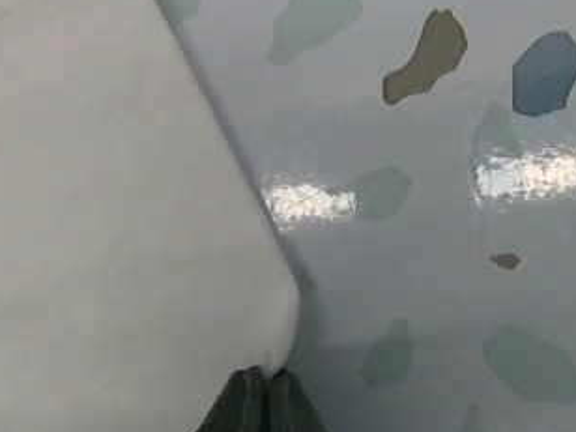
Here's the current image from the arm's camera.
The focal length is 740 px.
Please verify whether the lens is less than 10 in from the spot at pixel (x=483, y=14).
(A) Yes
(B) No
A
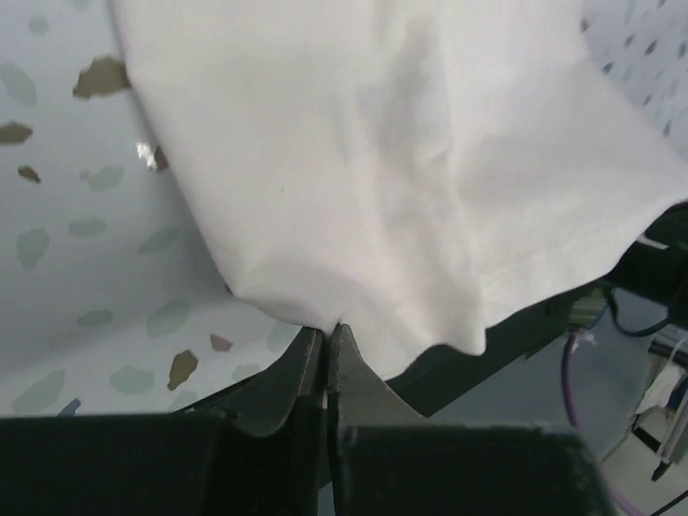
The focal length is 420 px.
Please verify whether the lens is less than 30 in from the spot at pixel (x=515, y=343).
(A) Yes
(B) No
A
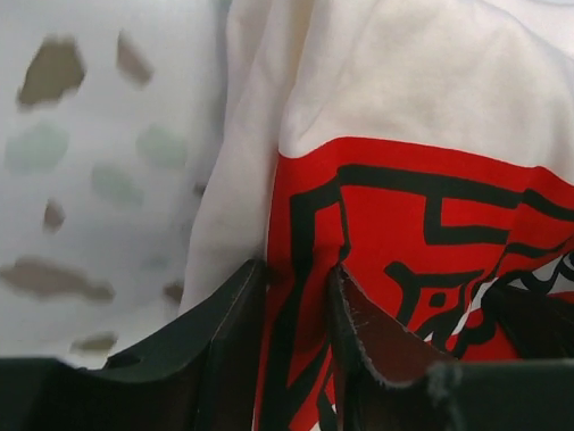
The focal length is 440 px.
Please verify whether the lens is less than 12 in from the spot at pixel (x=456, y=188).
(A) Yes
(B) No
A
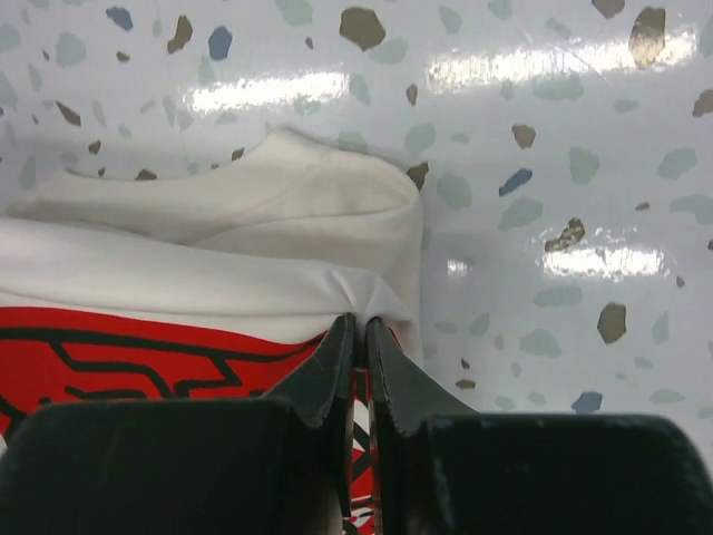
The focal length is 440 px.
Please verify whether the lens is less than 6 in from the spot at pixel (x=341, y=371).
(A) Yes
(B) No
A
